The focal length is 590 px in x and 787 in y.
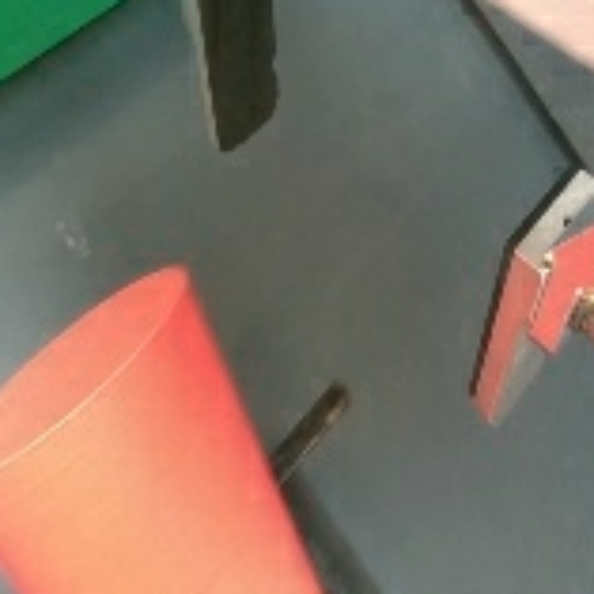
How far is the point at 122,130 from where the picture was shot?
258 mm

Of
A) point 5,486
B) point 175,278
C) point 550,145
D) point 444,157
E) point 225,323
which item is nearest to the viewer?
point 5,486

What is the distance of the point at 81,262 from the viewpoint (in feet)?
0.775

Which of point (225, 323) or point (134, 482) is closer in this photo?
point (134, 482)

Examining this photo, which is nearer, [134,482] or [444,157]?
[134,482]

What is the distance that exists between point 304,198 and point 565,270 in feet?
0.580

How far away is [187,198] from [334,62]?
96mm

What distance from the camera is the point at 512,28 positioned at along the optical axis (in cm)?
32.3

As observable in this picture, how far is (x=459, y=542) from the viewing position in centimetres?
24.2

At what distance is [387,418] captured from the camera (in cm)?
25.0

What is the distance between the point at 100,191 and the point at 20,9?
5.7 centimetres

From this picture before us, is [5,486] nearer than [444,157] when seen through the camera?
Yes

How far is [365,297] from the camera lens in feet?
0.867

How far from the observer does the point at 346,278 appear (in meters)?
0.265

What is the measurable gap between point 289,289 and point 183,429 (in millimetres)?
145

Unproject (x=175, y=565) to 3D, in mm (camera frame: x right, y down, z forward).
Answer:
(-24, 40, 115)

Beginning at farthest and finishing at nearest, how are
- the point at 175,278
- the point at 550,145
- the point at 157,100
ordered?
the point at 550,145, the point at 157,100, the point at 175,278

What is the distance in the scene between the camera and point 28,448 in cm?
9.9

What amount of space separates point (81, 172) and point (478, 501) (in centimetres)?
19.7

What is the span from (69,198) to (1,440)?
0.150 m

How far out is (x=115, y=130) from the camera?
25.7 centimetres

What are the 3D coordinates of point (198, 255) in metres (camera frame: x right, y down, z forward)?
(-0.041, -0.013, 0.250)

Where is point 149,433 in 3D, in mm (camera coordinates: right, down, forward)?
(-27, 19, 109)
